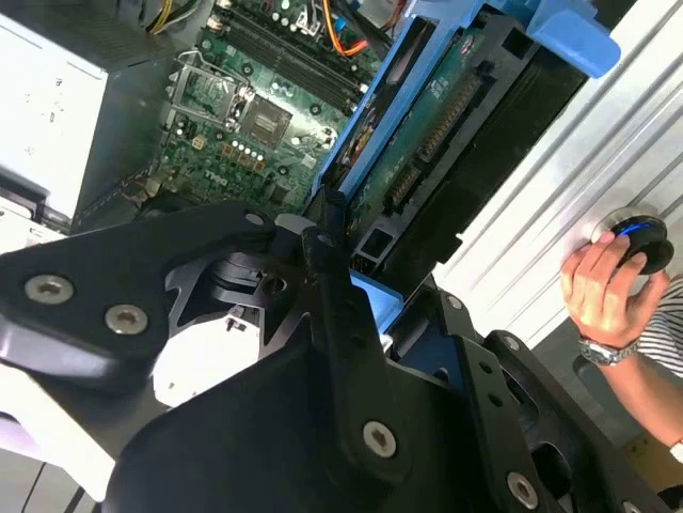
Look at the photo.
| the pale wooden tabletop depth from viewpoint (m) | Not visible |
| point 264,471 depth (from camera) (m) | 0.061 |
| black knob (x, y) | 640,238 |
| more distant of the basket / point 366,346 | Not in the image |
